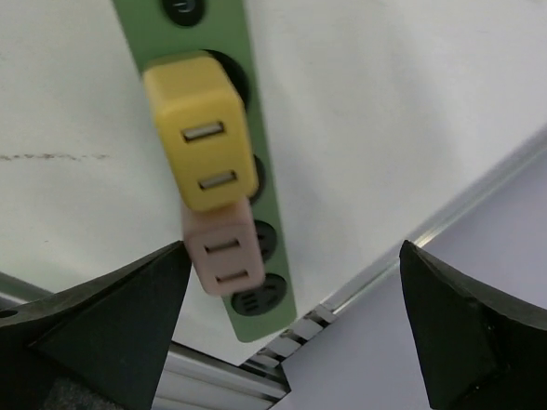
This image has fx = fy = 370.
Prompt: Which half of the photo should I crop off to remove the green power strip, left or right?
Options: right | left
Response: left

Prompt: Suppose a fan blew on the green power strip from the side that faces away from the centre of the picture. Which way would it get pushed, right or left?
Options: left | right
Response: right

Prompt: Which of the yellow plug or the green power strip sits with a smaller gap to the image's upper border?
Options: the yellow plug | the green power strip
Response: the green power strip

